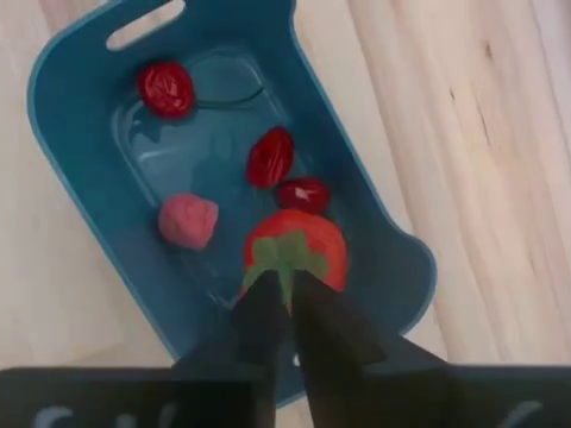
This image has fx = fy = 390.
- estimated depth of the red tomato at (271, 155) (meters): 0.18
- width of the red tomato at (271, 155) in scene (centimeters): 2
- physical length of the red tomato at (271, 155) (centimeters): 3
